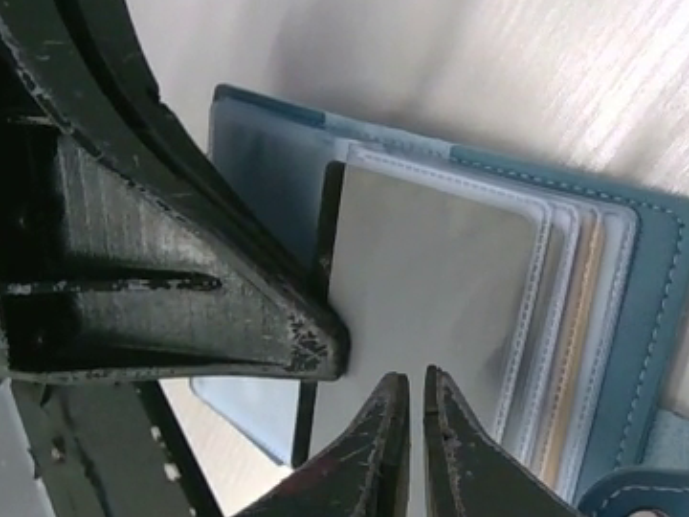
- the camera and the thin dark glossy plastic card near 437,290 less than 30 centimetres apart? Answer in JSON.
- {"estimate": true}
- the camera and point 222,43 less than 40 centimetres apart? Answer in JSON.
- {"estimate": true}
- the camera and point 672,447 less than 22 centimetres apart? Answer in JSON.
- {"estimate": true}
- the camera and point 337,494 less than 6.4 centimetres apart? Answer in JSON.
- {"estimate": false}
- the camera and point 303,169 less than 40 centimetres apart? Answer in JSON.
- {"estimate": true}
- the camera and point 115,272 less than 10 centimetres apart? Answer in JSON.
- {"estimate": false}
